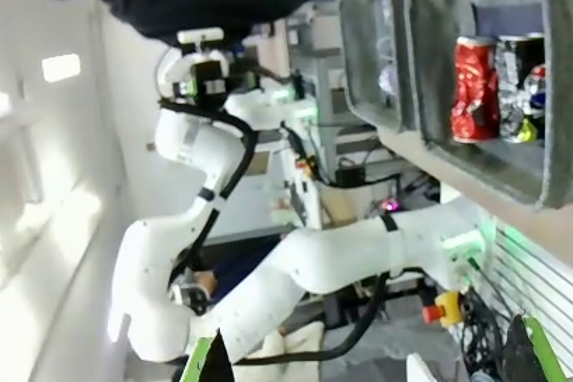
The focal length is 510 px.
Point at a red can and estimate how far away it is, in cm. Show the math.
Pixel: (477, 112)
Opposite edges: (474, 38), (474, 142)
Span in the image = 142 − 38 = 104 px
Real span ≈ 12.4 cm
Distance = focal length × real span / span in the image = 510 × 12.4 / 104 = 60.8 cm
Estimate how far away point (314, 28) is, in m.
2.658
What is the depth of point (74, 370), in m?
2.869
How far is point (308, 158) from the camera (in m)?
2.594
